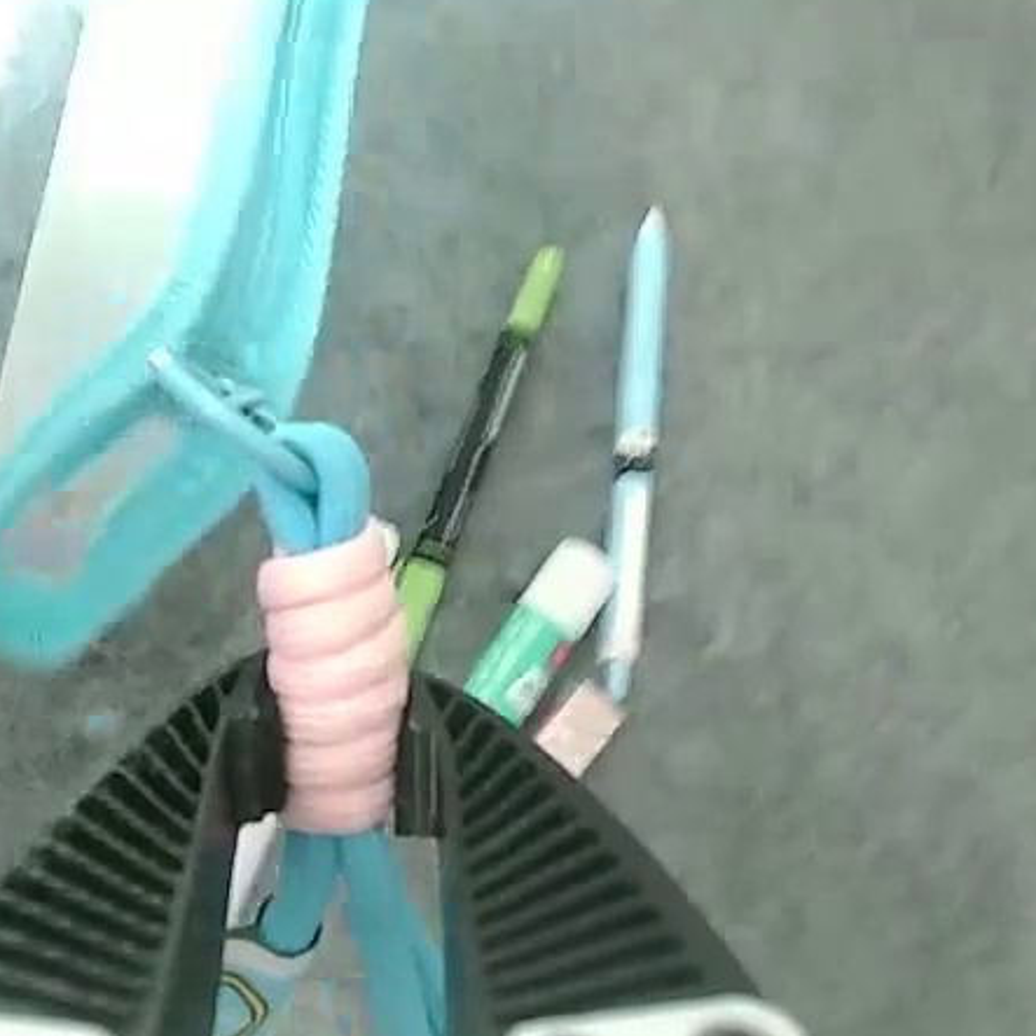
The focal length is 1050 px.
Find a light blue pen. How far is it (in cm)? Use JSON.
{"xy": [639, 436], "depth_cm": 31.1}
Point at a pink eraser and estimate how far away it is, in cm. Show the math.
Position in the image: (576, 726)
Edge pixels: (559, 705), (602, 748)
Size in pixels = √((602 - 559)² + (748 - 705)²) = 61 px
True size ≈ 1.7 cm
Depth = focal length · true size / size in pixels = 1050 · 1.7 / 61 = 29.3 cm
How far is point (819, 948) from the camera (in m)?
0.306
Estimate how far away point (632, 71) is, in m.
0.335
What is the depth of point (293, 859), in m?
0.132
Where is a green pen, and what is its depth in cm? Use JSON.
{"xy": [480, 447], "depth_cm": 30.4}
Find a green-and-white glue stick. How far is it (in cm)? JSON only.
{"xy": [529, 634], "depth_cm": 29.0}
